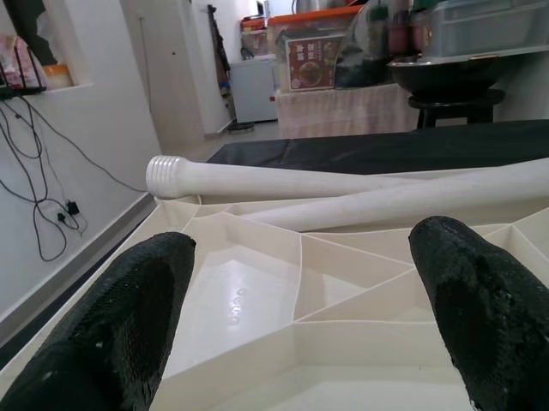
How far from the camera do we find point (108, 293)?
0.067 metres

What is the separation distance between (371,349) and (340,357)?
1.7cm

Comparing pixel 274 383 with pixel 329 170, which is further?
pixel 329 170

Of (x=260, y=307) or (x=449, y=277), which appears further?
(x=260, y=307)

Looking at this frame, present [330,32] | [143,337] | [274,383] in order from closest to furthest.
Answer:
[143,337] → [274,383] → [330,32]

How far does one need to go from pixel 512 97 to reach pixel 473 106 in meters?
0.212

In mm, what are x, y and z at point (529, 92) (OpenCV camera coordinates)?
(711, -308, 973)

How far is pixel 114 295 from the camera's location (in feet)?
0.219

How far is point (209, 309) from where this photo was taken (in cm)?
24.0

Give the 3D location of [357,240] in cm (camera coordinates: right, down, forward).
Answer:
(6.3, 2.9, 26.8)

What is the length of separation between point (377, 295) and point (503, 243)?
0.114 metres

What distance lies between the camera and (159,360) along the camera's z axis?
78 mm

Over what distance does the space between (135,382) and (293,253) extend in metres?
0.208

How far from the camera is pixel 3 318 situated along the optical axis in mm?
1244

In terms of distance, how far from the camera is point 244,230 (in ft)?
0.992

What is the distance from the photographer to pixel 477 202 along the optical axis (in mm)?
276

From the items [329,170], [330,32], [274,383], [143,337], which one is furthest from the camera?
[330,32]

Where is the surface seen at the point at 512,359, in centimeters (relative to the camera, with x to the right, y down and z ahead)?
(4.2, 2.8, 6.2)

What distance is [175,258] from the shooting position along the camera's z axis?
0.286ft

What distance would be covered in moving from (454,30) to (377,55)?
0.381 meters

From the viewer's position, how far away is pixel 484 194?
274 millimetres

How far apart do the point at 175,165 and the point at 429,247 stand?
0.294 metres

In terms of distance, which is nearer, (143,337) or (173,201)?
(143,337)
